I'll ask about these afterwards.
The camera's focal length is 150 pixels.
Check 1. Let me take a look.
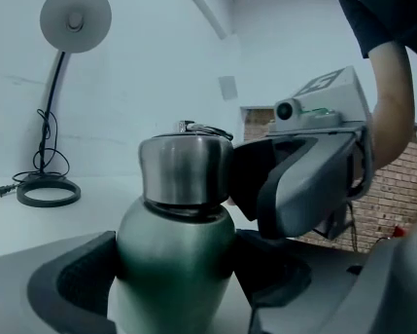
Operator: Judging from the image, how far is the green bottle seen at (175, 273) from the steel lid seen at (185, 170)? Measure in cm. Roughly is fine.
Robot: ~6 cm.
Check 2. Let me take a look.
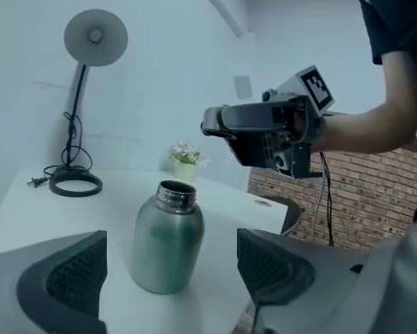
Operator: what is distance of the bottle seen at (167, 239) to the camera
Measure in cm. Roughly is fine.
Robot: ~12 cm.
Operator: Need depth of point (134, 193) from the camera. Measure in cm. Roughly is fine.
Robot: ~39 cm.
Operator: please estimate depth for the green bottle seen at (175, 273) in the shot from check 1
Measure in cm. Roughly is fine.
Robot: ~7 cm.
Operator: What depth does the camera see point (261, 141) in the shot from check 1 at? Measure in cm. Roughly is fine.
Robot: ~15 cm.
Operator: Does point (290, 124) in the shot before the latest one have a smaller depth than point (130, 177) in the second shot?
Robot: Yes.
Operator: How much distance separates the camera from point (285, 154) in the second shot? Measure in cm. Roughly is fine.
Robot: ~21 cm.
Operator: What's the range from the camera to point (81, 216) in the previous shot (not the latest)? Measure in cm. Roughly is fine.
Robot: ~19 cm.
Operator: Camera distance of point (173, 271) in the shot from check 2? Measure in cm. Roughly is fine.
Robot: ~13 cm.
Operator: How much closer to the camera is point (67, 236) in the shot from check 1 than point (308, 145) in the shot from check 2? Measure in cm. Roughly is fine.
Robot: 7 cm.
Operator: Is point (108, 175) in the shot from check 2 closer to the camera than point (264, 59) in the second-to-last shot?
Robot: Yes.
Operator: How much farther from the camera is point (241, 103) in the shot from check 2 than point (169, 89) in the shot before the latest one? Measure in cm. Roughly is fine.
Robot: 72 cm.
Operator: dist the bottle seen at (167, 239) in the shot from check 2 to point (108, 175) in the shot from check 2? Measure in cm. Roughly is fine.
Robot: ~48 cm.
